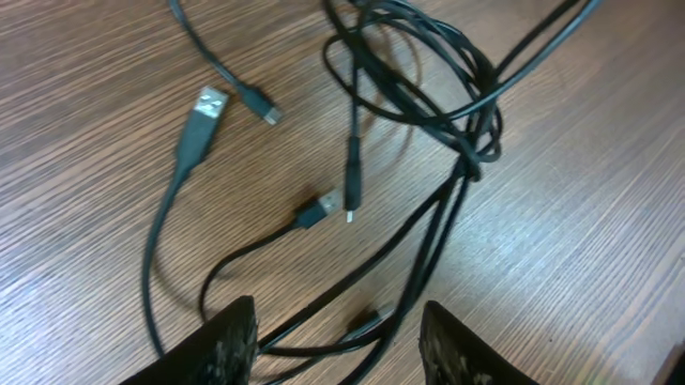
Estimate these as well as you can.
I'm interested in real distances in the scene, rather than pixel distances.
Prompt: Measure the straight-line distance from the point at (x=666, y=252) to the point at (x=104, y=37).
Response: About 542 millimeters

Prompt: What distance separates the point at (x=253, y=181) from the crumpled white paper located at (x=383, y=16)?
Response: Not in view

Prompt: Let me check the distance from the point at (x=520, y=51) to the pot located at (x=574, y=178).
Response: Not visible

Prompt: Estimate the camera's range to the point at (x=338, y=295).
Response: About 217 millimeters

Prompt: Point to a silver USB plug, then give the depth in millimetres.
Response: (x=207, y=110), 177 millimeters

